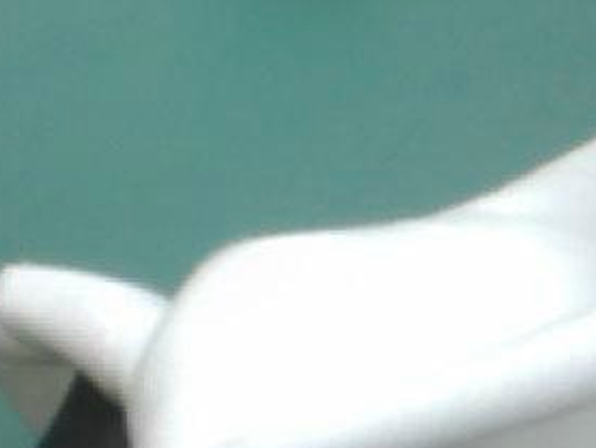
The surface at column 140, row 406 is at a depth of 0.10 m.
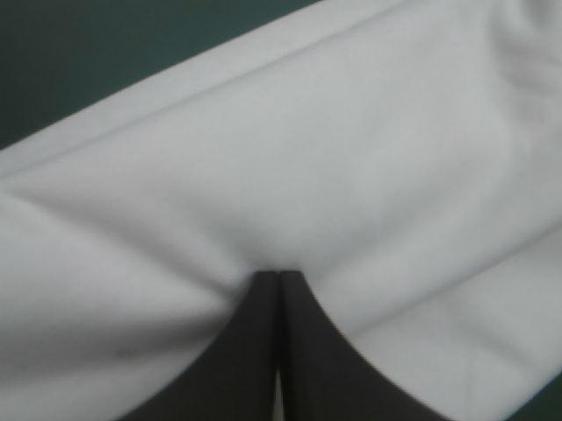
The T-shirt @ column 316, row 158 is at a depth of 0.12 m.
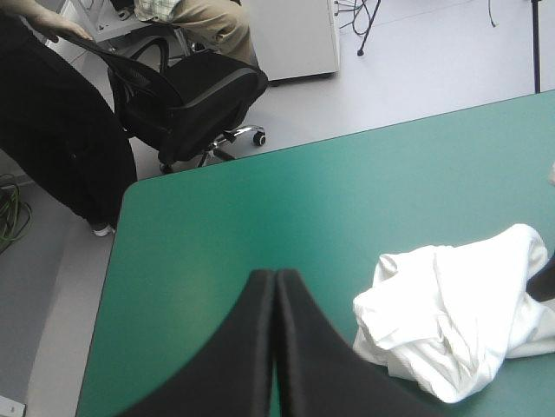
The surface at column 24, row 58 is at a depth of 1.10 m.
